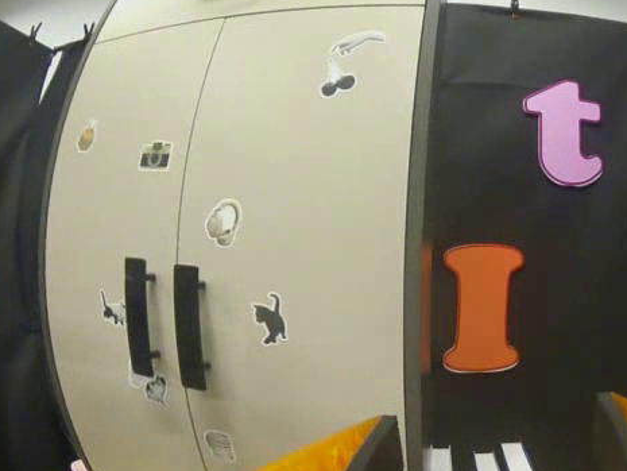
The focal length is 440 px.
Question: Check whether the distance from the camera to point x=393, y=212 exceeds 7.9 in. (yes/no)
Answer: Yes.

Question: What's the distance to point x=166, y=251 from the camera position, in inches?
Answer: 19.1 in.

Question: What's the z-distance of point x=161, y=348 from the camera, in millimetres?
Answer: 482 mm.

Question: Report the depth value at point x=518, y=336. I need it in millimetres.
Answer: 811 mm.

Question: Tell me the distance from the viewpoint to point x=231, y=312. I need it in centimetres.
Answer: 45.7 cm.

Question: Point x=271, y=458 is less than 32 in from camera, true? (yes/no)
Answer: Yes.

